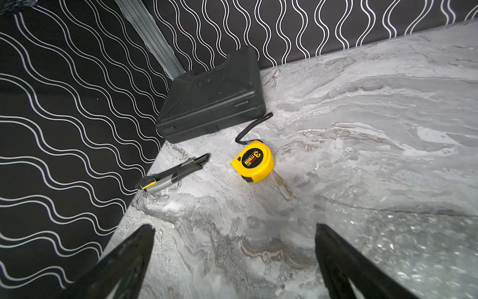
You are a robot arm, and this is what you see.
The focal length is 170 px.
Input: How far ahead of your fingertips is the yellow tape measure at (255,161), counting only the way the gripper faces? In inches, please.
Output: Roughly 5.8 in.
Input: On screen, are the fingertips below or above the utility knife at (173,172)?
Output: In the image, the fingertips are below the utility knife at (173,172).
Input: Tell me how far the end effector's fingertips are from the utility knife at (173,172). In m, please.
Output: 0.265 m away.
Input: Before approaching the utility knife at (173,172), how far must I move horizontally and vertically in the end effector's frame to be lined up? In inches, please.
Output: The alignment correction needed for the utility knife at (173,172) in the tool frame is 4.8 in left and 4.3 in down.
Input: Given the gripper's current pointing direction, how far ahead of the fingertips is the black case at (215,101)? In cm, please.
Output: 26.2 cm forward.
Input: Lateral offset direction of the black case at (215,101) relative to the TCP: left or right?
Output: Left, as far as I can tell.
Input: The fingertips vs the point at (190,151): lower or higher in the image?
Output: In the image, the fingertips appear lower than the point at (190,151).
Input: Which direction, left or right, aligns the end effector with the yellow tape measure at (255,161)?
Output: Right, no doubt.
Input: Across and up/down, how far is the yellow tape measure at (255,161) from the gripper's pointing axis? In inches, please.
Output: The gripper should go 1.1 in right and 1.9 in down.
